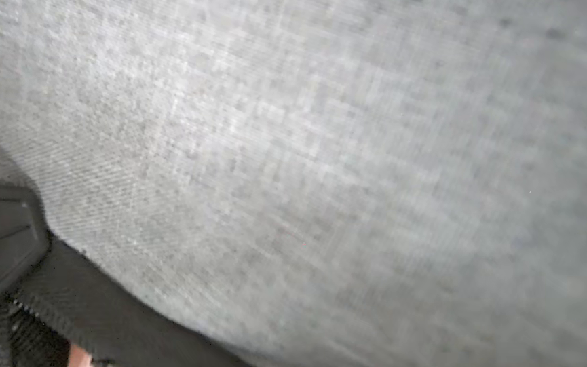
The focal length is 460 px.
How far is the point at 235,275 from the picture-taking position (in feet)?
0.253

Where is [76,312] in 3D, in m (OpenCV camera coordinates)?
(-0.042, 0.024, 0.082)

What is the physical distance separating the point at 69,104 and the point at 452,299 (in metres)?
0.066

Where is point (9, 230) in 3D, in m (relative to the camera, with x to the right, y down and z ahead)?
(-0.054, 0.009, 0.077)

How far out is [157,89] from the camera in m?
0.072

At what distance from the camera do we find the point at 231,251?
76 mm

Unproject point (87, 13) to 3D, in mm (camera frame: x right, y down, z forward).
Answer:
(-35, -28, 73)

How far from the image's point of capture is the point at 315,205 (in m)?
0.071

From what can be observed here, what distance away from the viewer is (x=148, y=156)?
75mm

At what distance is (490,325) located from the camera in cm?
7.2

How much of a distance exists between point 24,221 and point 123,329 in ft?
0.091

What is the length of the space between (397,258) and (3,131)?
0.239ft

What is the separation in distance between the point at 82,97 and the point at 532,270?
0.229 ft

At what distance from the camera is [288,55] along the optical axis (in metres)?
0.069

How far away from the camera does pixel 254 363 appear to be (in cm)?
8.5

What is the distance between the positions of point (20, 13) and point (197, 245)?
5.3cm

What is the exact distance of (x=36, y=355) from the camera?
0.286 ft
